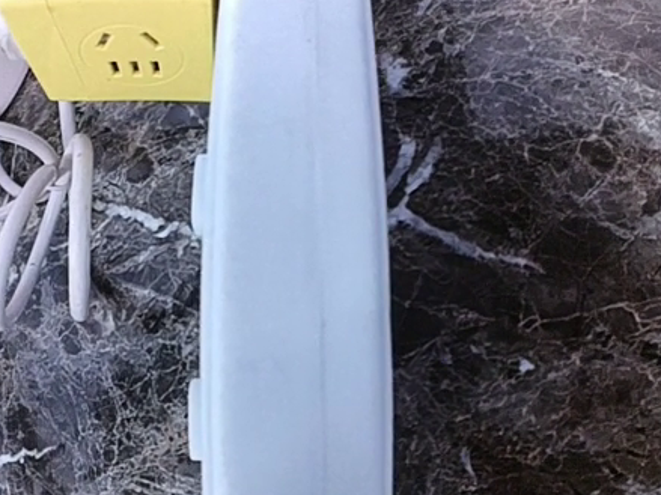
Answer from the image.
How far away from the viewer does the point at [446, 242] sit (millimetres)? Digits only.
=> 146
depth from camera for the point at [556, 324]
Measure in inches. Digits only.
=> 5.1
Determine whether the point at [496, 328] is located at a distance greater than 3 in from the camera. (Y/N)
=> Y
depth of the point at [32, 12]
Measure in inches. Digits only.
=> 4.3
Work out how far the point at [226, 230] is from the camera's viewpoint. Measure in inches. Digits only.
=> 3.1
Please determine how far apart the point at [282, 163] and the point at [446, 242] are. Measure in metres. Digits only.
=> 0.077
